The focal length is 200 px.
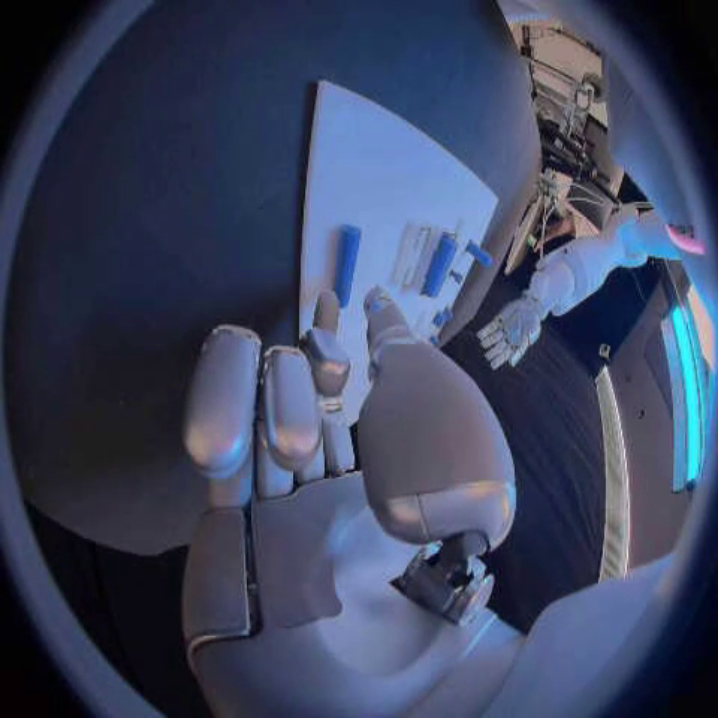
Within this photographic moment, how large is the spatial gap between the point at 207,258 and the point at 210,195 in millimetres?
27

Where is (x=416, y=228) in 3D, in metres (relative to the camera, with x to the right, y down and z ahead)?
(0.059, -0.099, 0.173)

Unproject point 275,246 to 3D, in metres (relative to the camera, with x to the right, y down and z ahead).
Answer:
(-0.047, -0.053, 0.109)

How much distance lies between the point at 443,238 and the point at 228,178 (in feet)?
0.64

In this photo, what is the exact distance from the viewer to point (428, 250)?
0.20 metres

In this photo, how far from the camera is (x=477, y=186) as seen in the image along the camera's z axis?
0.712ft

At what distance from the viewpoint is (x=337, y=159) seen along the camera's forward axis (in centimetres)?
9.9

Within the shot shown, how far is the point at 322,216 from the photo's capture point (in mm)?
116

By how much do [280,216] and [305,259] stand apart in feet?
0.10

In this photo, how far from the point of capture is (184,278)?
8.0cm

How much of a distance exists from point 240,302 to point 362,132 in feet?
0.38

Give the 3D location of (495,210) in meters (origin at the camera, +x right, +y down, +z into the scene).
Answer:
(0.290, -0.242, 0.314)

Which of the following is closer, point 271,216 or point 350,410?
point 271,216

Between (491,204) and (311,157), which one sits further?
(491,204)

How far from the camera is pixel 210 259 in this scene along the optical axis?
86mm

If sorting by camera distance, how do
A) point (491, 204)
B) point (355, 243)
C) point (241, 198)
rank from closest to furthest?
1. point (241, 198)
2. point (355, 243)
3. point (491, 204)

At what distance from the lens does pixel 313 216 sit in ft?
0.37

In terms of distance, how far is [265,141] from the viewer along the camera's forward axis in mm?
70

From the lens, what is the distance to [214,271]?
9.1 cm

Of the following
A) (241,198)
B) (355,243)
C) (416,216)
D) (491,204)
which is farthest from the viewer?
(491,204)

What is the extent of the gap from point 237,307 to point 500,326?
1.723 feet

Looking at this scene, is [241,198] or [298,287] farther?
[298,287]

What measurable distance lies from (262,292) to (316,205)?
0.06 meters
